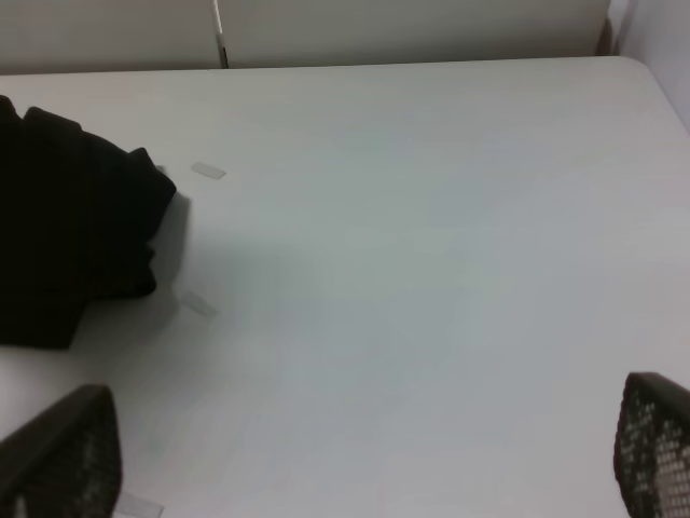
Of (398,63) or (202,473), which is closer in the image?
(202,473)

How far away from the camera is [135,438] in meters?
0.404

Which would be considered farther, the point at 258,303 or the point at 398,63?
the point at 398,63

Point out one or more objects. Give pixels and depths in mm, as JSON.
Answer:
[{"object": "black short sleeve", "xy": [66, 237], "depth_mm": 408}]

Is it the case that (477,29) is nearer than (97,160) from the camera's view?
No

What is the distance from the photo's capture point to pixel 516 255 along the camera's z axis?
0.498 meters

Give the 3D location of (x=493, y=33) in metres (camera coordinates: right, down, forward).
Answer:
(0.148, -0.229, 0.673)

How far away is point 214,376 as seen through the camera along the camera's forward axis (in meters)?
0.432

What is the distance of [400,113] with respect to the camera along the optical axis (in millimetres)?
615

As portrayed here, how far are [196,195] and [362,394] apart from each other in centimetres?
23.0

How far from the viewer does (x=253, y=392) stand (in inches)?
16.67

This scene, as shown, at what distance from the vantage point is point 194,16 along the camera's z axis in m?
0.633

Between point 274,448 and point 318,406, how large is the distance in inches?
1.49

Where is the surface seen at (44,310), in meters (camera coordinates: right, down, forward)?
(-0.195, 0.032, 0.427)

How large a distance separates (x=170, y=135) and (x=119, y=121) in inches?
2.14

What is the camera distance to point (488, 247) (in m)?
0.503

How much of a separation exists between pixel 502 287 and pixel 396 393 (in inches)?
4.68

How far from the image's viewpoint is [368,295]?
1.557ft
